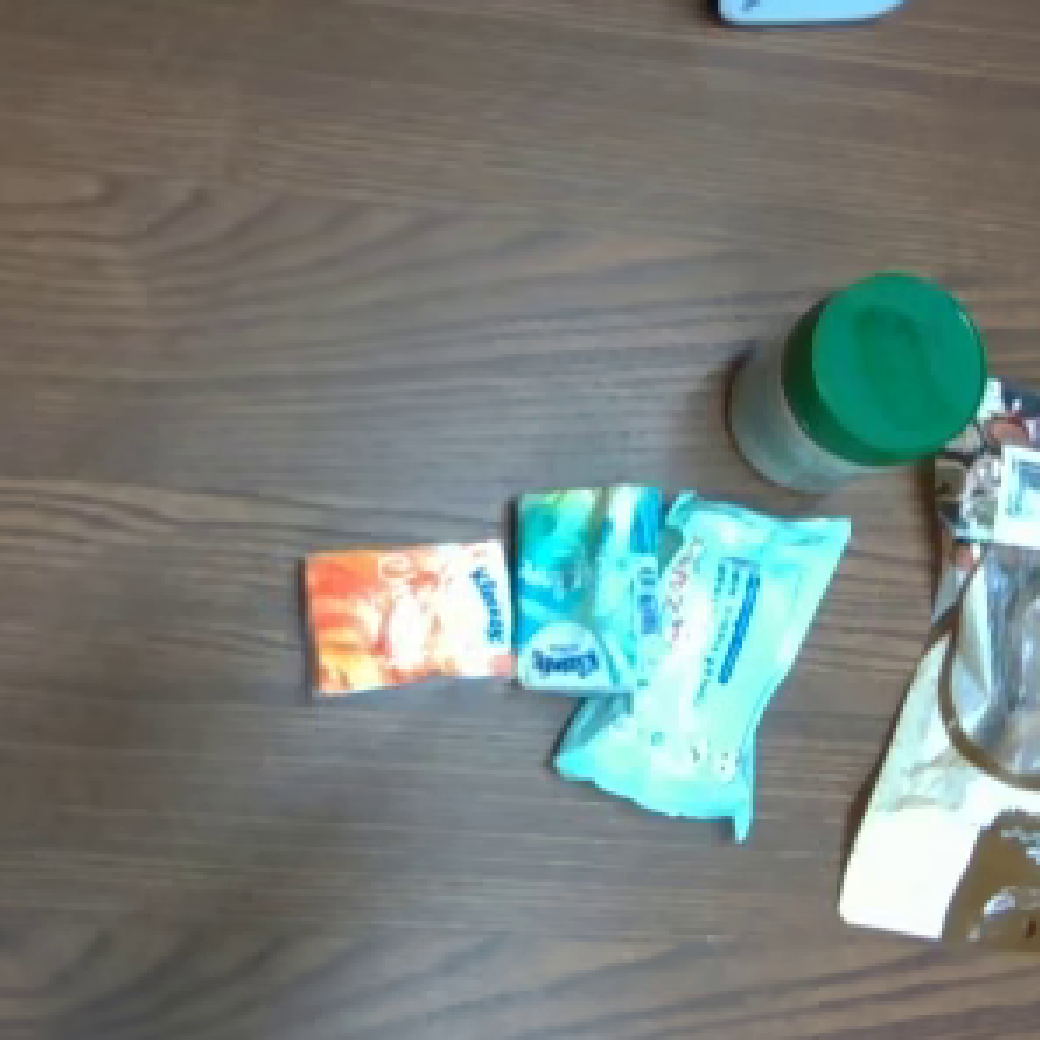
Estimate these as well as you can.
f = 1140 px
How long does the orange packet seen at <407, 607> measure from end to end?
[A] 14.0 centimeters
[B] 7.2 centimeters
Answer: [B]
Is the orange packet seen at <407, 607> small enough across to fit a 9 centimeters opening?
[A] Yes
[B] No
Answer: [A]
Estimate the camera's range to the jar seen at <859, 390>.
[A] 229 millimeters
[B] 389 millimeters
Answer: [B]
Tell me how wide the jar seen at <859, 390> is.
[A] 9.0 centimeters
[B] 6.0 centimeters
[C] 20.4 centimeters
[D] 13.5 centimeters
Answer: [B]
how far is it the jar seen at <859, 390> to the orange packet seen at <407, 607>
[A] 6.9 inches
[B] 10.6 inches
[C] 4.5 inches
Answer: [A]
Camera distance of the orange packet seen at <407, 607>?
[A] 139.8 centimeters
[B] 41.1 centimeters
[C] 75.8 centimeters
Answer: [B]
